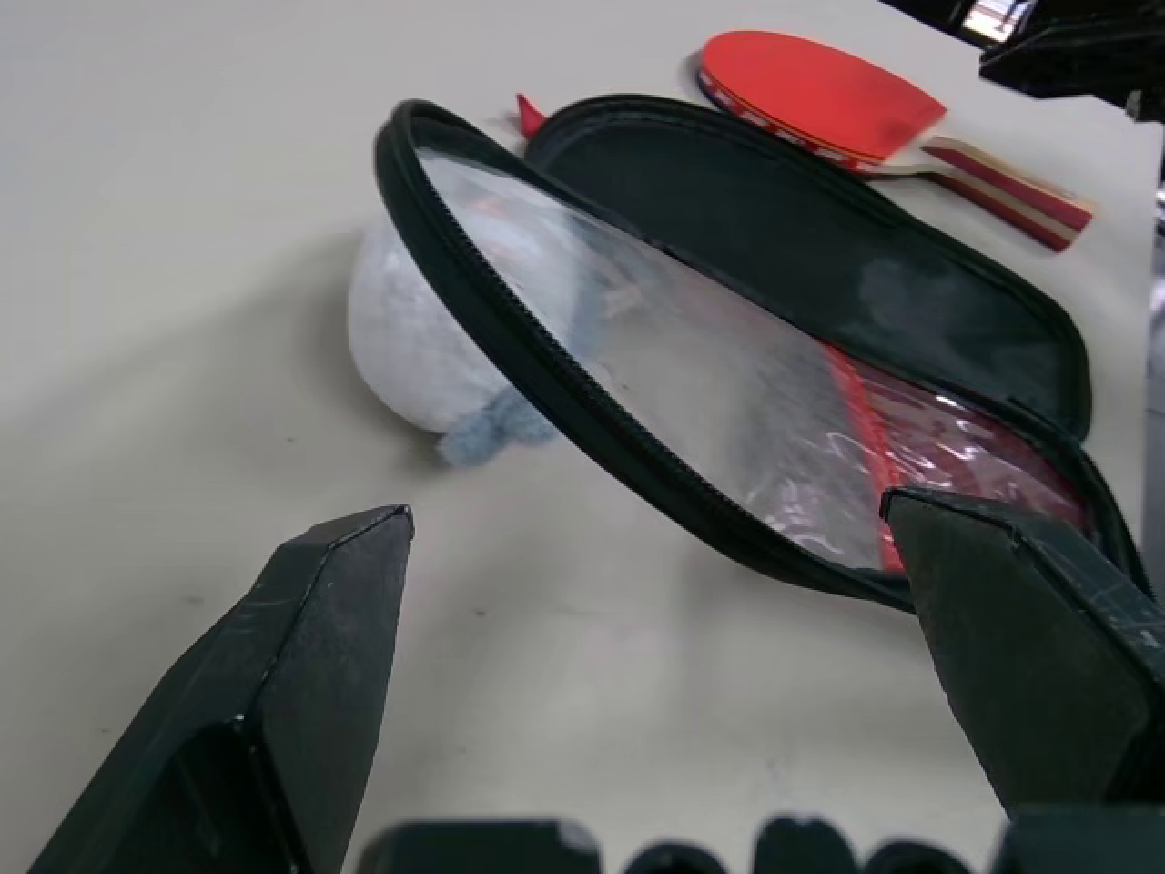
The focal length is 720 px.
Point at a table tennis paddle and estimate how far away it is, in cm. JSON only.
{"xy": [790, 95], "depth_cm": 40.0}
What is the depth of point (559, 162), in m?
0.299
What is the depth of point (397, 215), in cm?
12.5
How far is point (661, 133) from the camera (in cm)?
34.0
